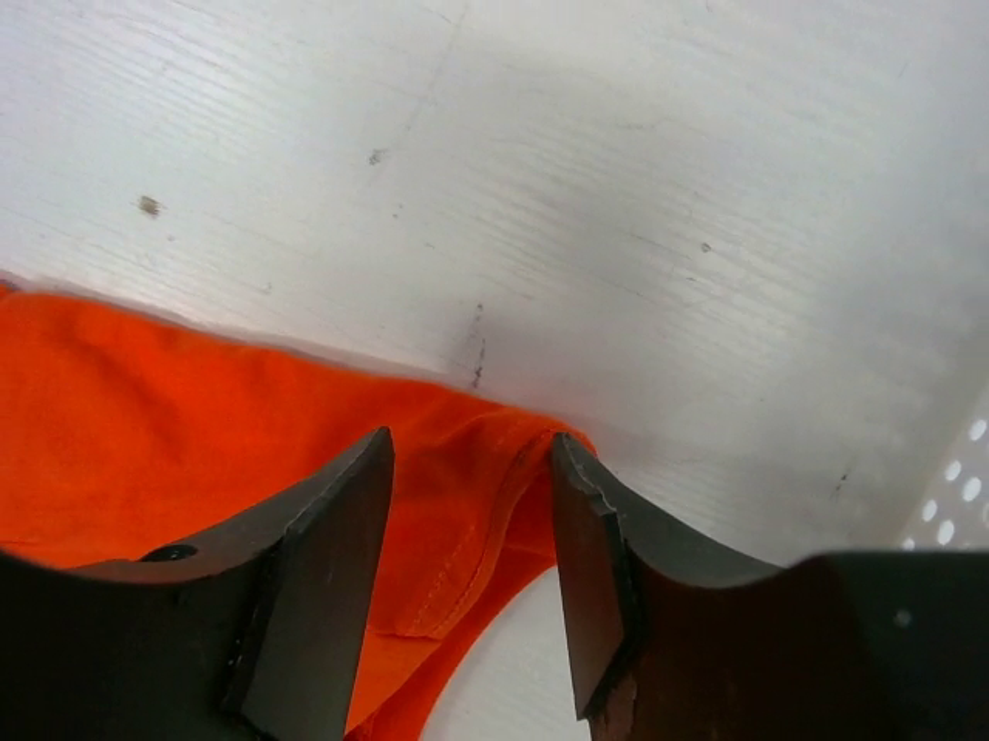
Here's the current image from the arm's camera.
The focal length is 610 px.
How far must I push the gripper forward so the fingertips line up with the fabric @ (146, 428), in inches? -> 0.9
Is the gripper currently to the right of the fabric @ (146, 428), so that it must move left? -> Yep
